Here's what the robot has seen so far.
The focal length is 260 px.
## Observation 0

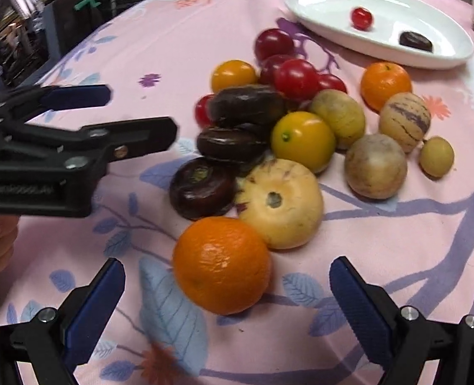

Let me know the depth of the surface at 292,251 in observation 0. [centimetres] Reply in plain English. The camera sees the surface at 292,251 in observation 0 at a depth of 13 cm.
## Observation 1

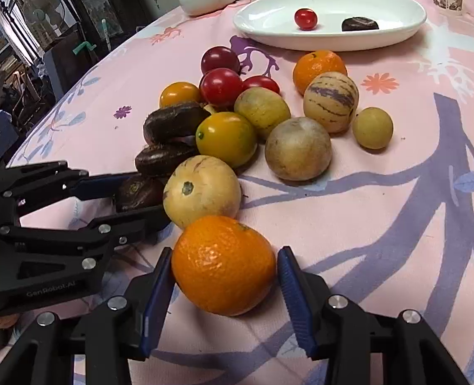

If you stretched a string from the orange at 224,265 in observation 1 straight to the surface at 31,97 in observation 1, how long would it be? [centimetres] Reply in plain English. The segment joining the orange at 224,265 in observation 1 and the surface at 31,97 in observation 1 has a length of 368 cm.
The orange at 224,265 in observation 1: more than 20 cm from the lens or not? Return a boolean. false
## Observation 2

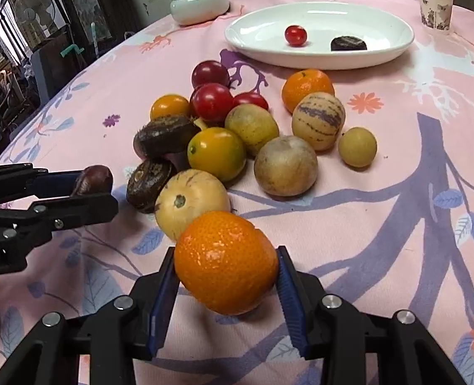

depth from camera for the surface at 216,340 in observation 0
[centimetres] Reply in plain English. Relative to the camera, the surface at 216,340 in observation 0 sits at a depth of 12 cm.
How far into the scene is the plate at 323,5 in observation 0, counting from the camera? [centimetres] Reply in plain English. The camera is separated from the plate at 323,5 in observation 0 by 28 cm.
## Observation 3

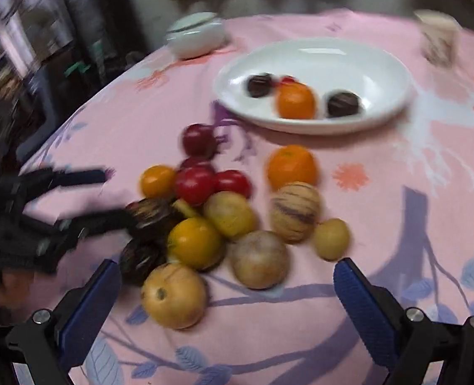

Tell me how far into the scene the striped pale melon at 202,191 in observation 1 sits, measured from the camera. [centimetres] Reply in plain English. Measured from the camera, the striped pale melon at 202,191 in observation 1 is 13 cm away.
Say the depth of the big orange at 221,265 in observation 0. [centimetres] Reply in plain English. The camera sees the big orange at 221,265 in observation 0 at a depth of 10 cm.
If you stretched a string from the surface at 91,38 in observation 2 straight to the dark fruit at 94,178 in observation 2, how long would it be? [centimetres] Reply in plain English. The surface at 91,38 in observation 2 and the dark fruit at 94,178 in observation 2 are 175 cm apart.
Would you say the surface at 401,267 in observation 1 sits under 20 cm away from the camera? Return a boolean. true
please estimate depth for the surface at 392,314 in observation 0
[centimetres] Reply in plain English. The distance between the lens and the surface at 392,314 in observation 0 is 7 cm.
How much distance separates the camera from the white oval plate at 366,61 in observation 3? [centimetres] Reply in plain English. The depth of the white oval plate at 366,61 in observation 3 is 31 cm.
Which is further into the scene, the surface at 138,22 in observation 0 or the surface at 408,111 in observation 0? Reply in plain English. Of the surface at 138,22 in observation 0 and the surface at 408,111 in observation 0, the more remote from the camera is the surface at 138,22 in observation 0.
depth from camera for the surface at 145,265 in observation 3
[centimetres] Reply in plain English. In camera coordinates, the surface at 145,265 in observation 3 has a depth of 18 cm.
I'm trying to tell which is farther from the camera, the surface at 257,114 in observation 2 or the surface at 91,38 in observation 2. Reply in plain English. Of the surface at 257,114 in observation 2 and the surface at 91,38 in observation 2, the one sitting further away is the surface at 91,38 in observation 2.
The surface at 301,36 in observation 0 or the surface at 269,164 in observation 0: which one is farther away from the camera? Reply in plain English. Given the surface at 301,36 in observation 0 and the surface at 269,164 in observation 0, the farther one from the lens is the surface at 301,36 in observation 0.
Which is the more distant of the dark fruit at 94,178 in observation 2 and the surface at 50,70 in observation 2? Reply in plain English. Ranking the dark fruit at 94,178 in observation 2 and the surface at 50,70 in observation 2 by depth, the farther comes out as the surface at 50,70 in observation 2.
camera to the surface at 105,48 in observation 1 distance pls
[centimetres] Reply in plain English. The scene depth at the surface at 105,48 in observation 1 is 139 cm.
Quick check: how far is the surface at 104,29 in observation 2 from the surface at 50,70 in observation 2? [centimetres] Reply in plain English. The real-world distance between the surface at 104,29 in observation 2 and the surface at 50,70 in observation 2 is approximately 59 cm.
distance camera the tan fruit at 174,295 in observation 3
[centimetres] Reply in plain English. The camera sees the tan fruit at 174,295 in observation 3 at a depth of 15 cm.
